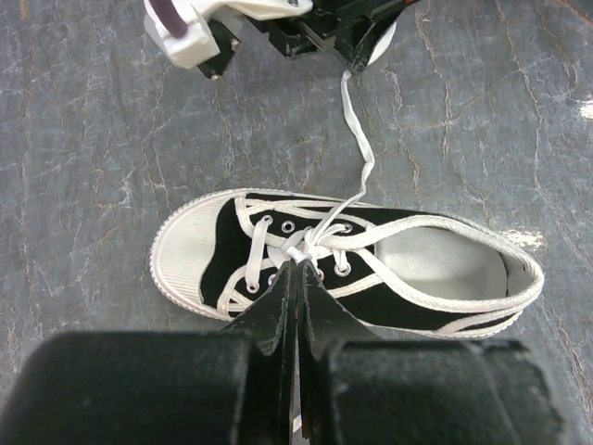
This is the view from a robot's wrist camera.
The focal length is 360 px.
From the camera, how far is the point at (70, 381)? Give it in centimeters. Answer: It's roughly 3.1 centimeters from the lens.
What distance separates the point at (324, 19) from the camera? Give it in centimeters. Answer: I'd say 18.6 centimeters.
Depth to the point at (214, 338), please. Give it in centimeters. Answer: The camera is 3.4 centimeters from the point at (214, 338).
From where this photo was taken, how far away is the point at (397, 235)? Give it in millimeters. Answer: The depth is 236 millimeters.
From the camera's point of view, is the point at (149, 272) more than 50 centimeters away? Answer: nope
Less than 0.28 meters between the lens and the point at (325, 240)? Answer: yep
